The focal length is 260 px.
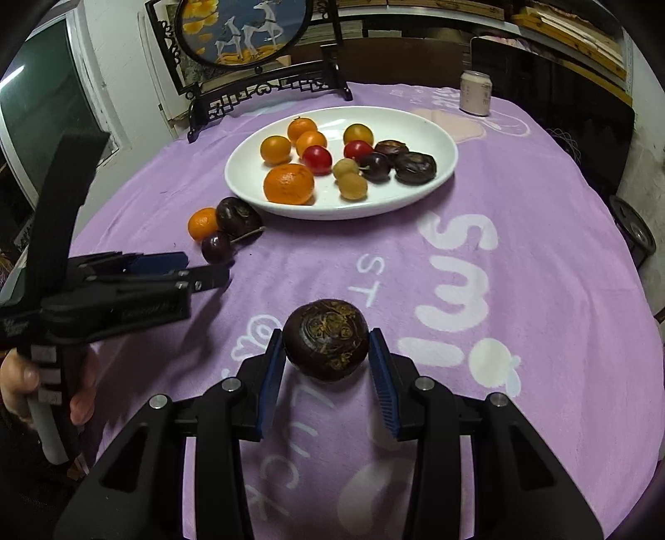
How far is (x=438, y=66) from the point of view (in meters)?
0.78

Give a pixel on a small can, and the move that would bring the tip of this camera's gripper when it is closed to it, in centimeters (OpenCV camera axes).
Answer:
(475, 97), offset (27.5, -36.5, 21.2)

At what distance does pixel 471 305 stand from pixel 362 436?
0.351 ft

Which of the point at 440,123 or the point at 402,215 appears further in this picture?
the point at 440,123

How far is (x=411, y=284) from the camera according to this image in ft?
0.56

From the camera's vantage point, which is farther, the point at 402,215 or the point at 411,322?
the point at 402,215

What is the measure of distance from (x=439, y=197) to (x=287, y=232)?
0.479 feet

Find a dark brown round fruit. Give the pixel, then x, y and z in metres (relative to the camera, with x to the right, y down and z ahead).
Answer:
[326, 339], at (-0.001, 0.029, 0.107)

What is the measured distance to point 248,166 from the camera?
0.28 metres

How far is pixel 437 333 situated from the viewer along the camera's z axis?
14.4 cm

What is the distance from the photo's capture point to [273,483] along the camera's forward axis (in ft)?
0.33

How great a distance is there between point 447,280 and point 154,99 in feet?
5.36

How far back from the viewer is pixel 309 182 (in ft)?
0.69

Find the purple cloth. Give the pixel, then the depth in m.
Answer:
(519,232), 0.179 m

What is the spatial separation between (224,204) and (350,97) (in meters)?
0.44

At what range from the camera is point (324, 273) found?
0.19 m

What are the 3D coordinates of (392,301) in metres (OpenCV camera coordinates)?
(0.041, 0.020, 0.164)

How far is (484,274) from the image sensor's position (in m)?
0.16

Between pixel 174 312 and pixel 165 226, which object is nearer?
pixel 174 312

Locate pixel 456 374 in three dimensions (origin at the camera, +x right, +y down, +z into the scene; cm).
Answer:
(7.3, 5.9, 12.5)
